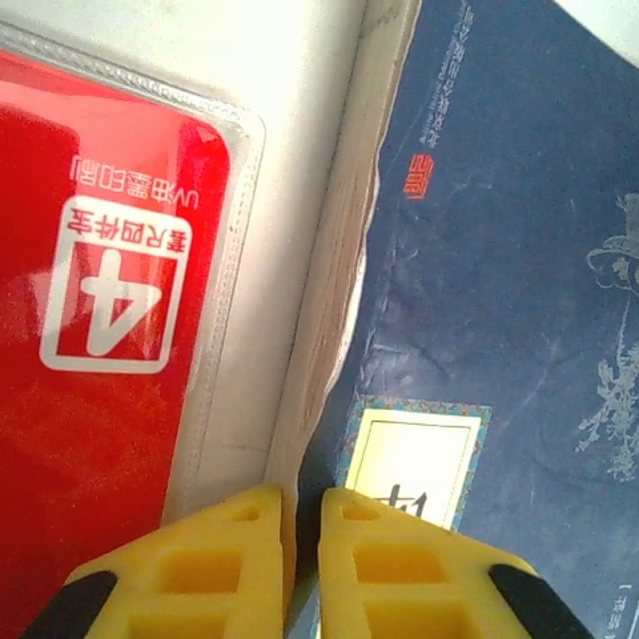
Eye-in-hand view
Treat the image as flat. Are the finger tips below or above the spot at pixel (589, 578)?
above
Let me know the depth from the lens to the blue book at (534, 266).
102 millimeters
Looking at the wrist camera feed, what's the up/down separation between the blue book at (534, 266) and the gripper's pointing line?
37 millimeters up
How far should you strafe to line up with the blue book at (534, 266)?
45 millimeters right
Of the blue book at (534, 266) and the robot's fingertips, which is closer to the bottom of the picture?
the robot's fingertips
